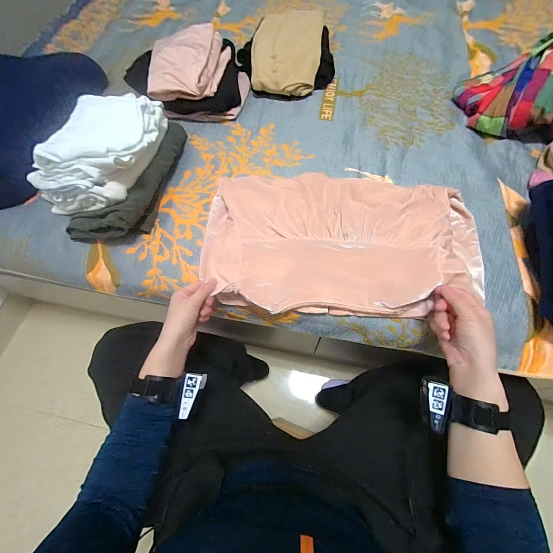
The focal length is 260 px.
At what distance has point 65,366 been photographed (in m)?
1.041

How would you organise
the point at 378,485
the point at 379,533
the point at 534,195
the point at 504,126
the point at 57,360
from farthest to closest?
the point at 57,360, the point at 504,126, the point at 534,195, the point at 378,485, the point at 379,533

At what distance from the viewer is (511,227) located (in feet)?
1.684

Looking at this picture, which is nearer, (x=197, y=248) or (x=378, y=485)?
(x=378, y=485)

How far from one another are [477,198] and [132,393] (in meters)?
0.719

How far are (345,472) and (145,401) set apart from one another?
343 millimetres

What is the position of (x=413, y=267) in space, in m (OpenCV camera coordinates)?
(0.227, -0.014, 0.435)

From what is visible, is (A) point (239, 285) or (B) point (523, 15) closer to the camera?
(A) point (239, 285)

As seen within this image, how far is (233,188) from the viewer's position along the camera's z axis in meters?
0.552

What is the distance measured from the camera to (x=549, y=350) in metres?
0.417

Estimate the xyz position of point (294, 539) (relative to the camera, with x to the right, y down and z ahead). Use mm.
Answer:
(25, 367, 366)

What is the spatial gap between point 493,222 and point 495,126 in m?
0.248

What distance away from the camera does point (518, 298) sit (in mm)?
450

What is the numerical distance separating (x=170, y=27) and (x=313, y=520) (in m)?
1.396

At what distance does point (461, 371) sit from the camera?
1.202 ft

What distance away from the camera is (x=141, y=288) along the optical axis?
550 mm

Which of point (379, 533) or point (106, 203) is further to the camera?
point (106, 203)

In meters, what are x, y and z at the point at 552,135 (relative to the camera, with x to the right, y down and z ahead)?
(0.610, -0.312, 0.579)

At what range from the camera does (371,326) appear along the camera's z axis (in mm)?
478

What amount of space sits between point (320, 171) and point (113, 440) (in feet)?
2.002

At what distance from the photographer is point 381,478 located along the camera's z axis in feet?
1.370

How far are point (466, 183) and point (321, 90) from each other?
1.511ft

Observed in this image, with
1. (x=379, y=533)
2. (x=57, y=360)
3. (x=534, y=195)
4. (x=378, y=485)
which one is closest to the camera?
(x=379, y=533)
